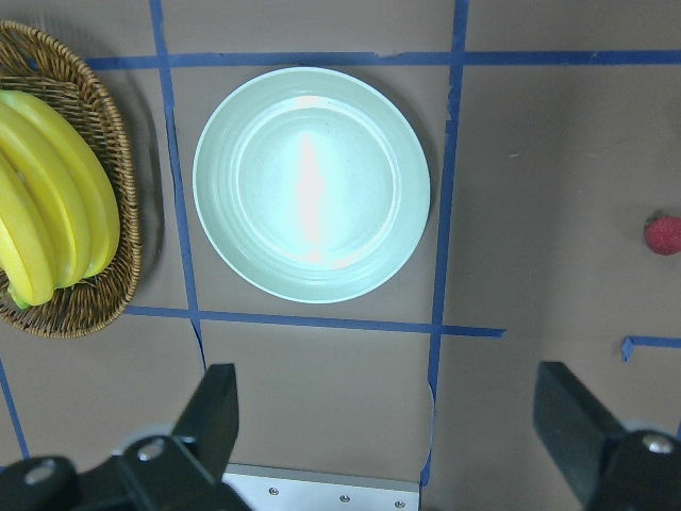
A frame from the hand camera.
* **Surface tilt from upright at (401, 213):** 73 degrees
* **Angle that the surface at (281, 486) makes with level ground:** 0 degrees
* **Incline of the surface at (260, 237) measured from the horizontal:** 15 degrees
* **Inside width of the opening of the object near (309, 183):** 0.183 m
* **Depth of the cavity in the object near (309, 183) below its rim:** 0.017 m
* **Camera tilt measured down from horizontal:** 67 degrees
